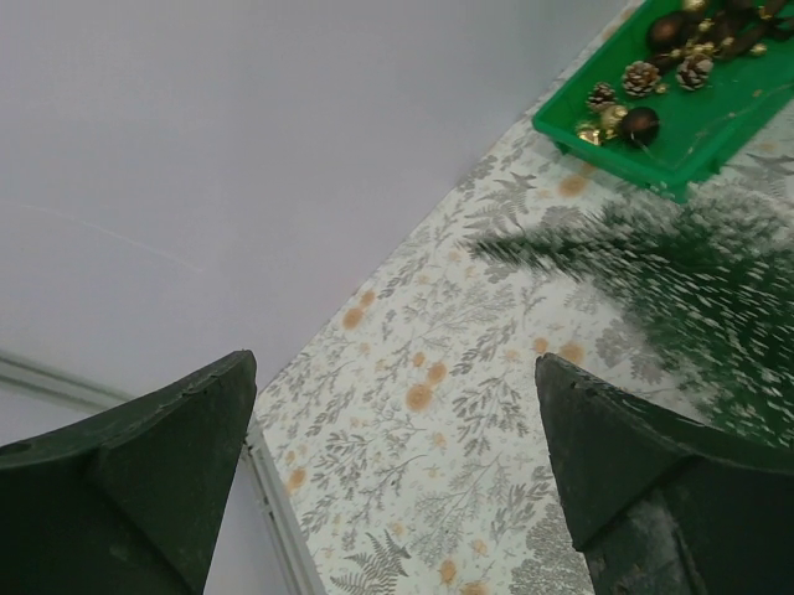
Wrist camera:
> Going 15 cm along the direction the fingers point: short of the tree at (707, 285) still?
no
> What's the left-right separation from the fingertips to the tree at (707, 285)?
Looks like 15.5 cm right.
